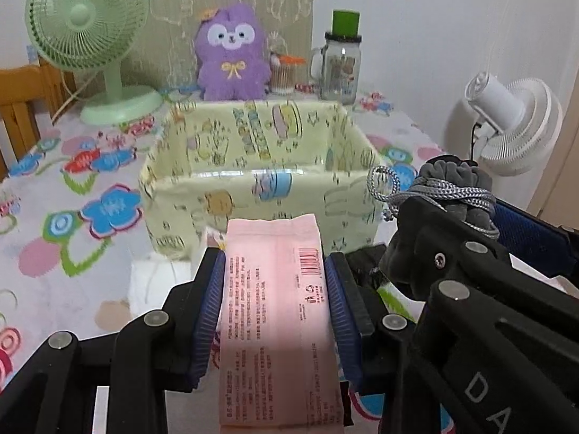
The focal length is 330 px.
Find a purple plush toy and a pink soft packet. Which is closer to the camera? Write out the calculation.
Purple plush toy: at (231, 58), depth ≈ 57.2 cm
Pink soft packet: at (280, 328), depth ≈ 9.7 cm
Depths: 9.7 < 57.2
Answer: pink soft packet
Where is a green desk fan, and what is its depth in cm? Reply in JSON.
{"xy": [93, 31], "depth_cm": 41.1}
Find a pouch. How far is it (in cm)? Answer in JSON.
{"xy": [454, 183], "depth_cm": 11.6}
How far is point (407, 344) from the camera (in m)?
0.061
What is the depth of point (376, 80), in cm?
76.2
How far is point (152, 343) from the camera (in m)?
0.064
